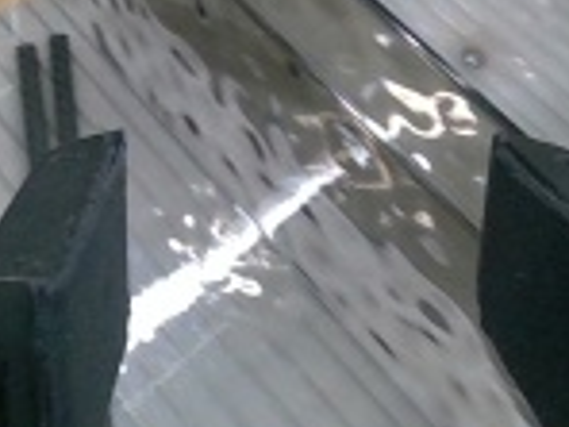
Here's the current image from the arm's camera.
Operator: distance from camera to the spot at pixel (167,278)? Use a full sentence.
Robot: The spot at pixel (167,278) sits 22.8 cm from the camera.
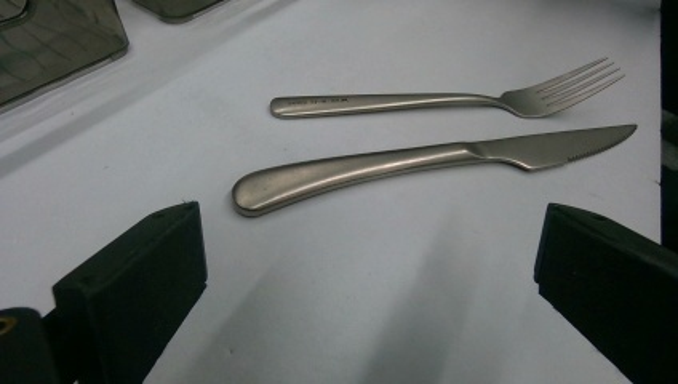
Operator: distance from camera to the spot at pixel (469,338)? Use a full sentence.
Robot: The spot at pixel (469,338) sits 12.0 cm from the camera.
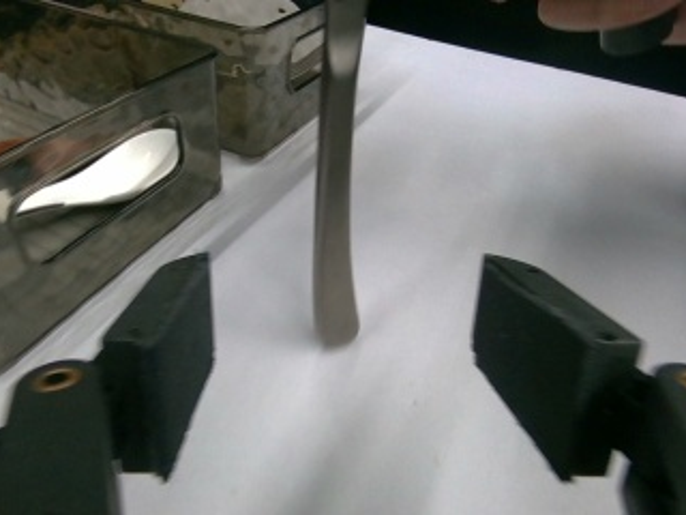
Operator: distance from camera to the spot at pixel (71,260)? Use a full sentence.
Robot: The spot at pixel (71,260) sits 17.2 cm from the camera.
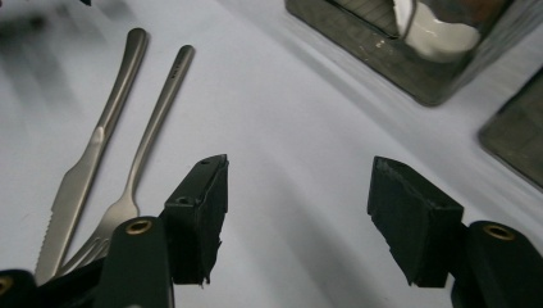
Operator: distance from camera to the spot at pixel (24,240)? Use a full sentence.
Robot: The spot at pixel (24,240) sits 16.6 cm from the camera.
